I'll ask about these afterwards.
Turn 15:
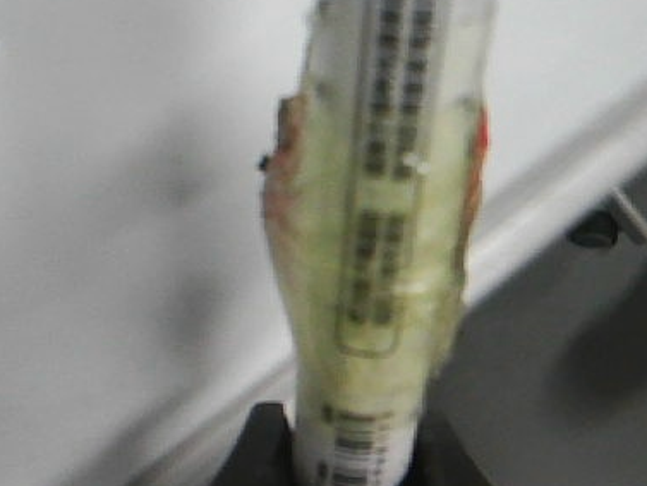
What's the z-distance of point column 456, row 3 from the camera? 63 mm
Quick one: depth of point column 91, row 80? 124 mm
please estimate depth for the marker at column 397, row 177 70 mm
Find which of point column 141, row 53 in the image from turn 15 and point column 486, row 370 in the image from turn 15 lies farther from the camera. Point column 486, row 370 in the image from turn 15
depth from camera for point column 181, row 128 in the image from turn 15 133 mm
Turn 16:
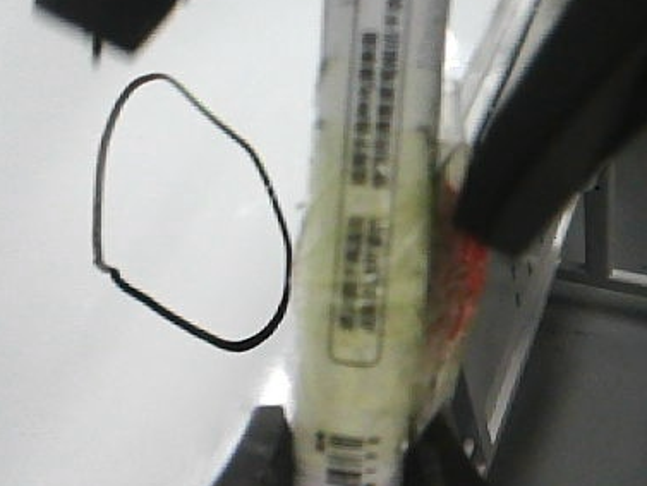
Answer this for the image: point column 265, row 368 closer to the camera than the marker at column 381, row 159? Nope
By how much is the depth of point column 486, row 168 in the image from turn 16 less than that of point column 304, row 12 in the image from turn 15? 42 mm
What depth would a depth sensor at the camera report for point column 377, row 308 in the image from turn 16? 84 mm
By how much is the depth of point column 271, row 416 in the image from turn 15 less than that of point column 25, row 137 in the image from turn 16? 201 mm
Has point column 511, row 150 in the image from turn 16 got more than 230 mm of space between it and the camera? Nope
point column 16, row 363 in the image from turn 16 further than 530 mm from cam Nope
